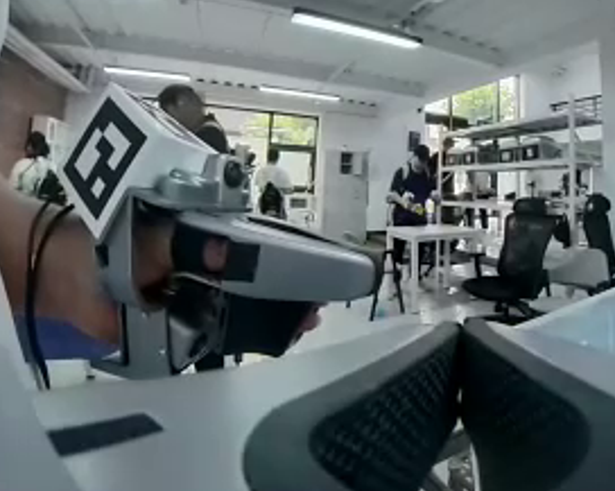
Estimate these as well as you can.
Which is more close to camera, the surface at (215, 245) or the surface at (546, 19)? the surface at (215, 245)
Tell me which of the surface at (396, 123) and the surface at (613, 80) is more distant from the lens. the surface at (396, 123)
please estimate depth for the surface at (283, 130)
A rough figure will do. 578 cm
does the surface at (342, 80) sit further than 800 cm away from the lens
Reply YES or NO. NO
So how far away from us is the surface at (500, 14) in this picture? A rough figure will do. 230 cm
